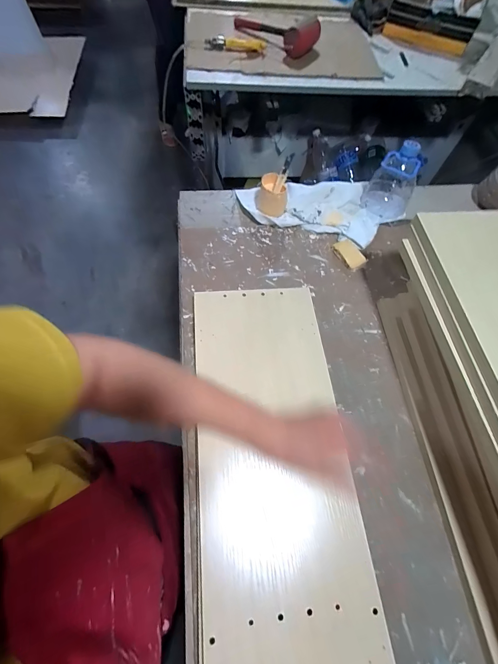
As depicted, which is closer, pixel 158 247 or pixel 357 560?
pixel 357 560

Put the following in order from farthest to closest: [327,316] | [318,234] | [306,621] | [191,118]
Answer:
[191,118], [318,234], [327,316], [306,621]

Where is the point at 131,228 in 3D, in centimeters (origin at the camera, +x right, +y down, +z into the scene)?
(-83.8, -73.9, 205.2)

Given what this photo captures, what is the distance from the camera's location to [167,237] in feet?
5.28

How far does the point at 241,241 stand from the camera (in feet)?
1.90

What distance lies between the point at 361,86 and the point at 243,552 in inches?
51.66

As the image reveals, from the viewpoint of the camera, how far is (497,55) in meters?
0.96

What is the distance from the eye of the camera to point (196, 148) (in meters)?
1.13

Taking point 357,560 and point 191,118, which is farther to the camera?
point 191,118

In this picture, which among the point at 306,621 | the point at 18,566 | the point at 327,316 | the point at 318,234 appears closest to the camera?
the point at 18,566

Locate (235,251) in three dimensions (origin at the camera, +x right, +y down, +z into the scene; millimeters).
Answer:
(-27, -158, 567)

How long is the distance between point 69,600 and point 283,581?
25.7 cm

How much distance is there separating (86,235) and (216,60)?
1.46 metres

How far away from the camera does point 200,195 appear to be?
2.077 ft

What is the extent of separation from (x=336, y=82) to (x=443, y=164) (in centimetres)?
101.4

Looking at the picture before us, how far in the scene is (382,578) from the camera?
0.36 m

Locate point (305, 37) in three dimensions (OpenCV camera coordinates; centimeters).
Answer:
(18.4, -96.2, 94.1)

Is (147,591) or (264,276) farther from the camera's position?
(264,276)

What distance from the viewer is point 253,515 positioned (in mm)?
365

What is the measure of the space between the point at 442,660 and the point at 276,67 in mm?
1442

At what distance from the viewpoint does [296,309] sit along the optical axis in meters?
0.48

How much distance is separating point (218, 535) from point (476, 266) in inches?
21.76

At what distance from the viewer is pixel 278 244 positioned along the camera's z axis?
1.912ft
